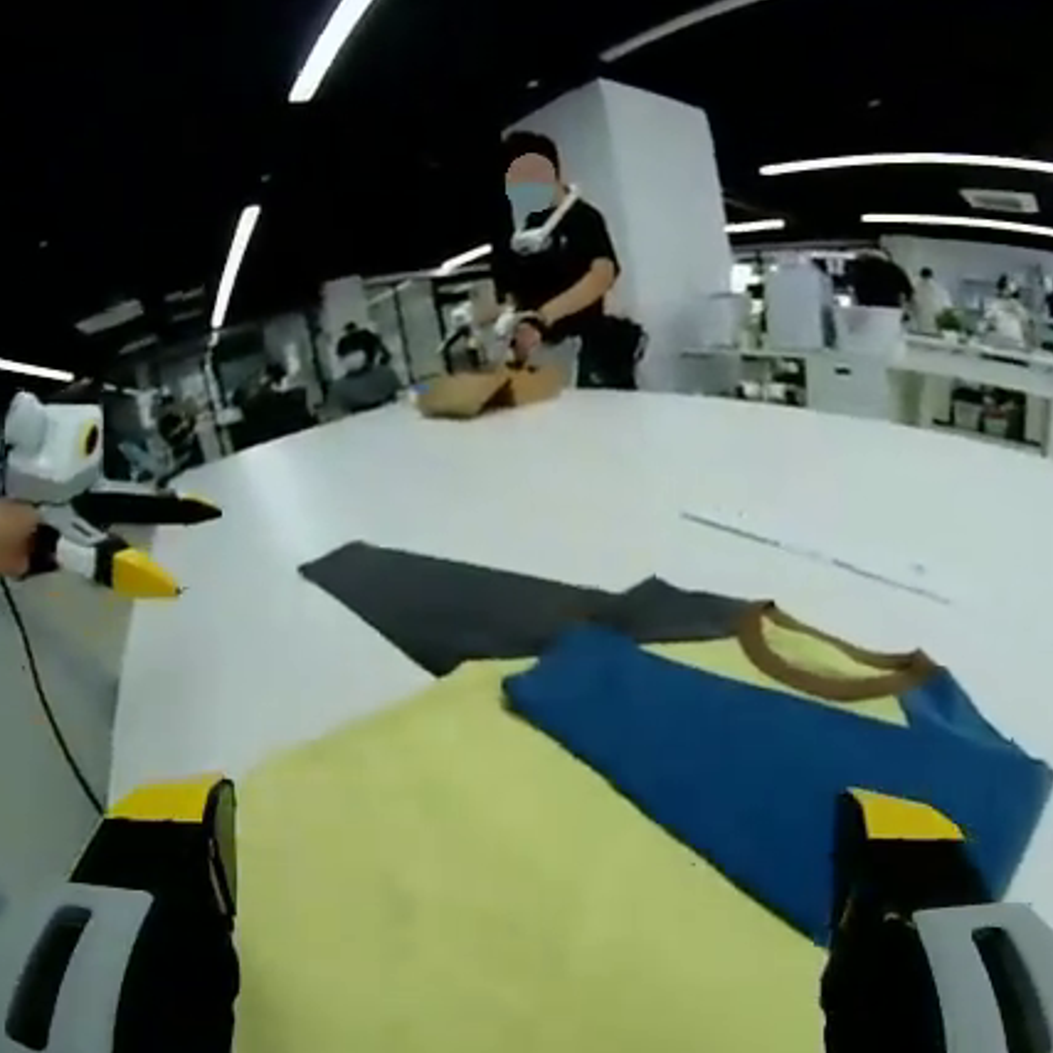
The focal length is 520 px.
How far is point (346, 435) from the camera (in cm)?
138.5
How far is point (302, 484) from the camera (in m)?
0.936
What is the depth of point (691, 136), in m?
2.605
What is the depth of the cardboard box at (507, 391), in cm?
142.3
